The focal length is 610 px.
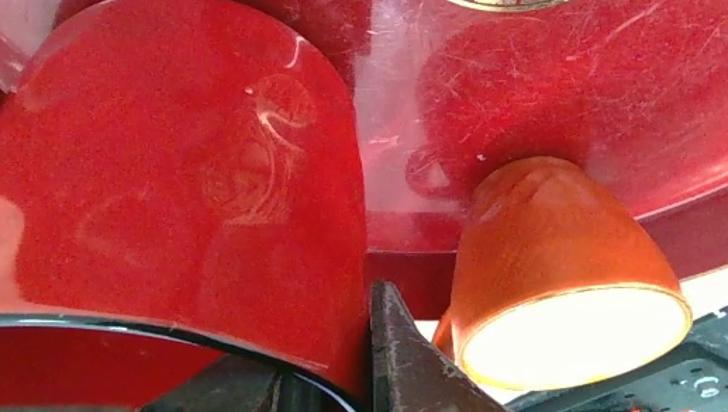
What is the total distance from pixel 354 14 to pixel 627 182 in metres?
0.113

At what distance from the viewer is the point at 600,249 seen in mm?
152

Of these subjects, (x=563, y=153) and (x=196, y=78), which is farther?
(x=563, y=153)

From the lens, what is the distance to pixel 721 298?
0.279 metres

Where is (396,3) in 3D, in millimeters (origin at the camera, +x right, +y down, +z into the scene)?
(8, -49, 144)

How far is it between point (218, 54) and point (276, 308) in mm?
56

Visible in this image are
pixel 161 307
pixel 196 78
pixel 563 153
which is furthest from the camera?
pixel 563 153

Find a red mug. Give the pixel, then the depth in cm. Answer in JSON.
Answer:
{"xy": [171, 158], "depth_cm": 10.2}

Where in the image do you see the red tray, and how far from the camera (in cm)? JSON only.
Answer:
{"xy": [621, 28], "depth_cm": 15.3}

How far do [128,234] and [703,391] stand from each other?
13.97 inches

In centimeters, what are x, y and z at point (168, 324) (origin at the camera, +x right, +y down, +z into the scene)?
(-2.7, 1.6, 8.6)

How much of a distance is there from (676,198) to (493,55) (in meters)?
0.100

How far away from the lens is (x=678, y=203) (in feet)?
0.694

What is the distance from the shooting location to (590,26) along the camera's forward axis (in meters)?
0.151

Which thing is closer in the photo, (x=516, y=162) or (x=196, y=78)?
(x=196, y=78)

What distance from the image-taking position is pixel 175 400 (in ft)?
0.254

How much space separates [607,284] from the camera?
14.5 cm

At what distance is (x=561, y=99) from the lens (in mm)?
170

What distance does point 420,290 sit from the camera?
0.716 ft
